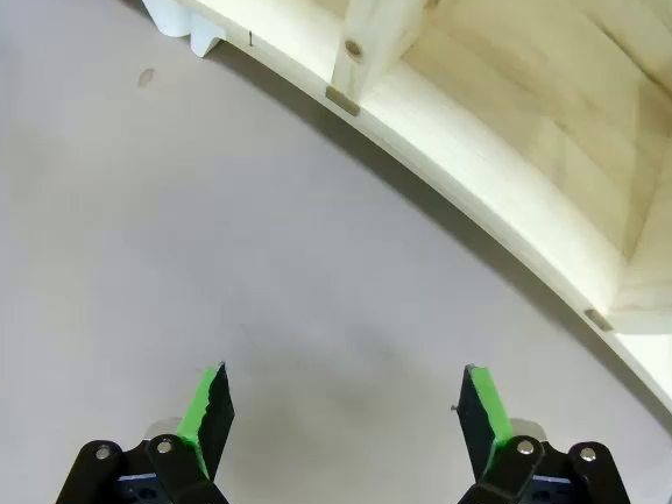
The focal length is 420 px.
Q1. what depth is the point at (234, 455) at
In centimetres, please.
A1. 23.1 centimetres

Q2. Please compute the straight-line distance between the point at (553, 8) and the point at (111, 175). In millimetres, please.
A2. 326 millimetres

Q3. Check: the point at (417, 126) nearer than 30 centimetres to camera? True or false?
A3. True

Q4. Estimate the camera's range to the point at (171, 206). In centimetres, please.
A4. 25.2 centimetres

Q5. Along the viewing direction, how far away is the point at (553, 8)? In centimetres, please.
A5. 23.7 centimetres

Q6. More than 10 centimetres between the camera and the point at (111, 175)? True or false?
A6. True

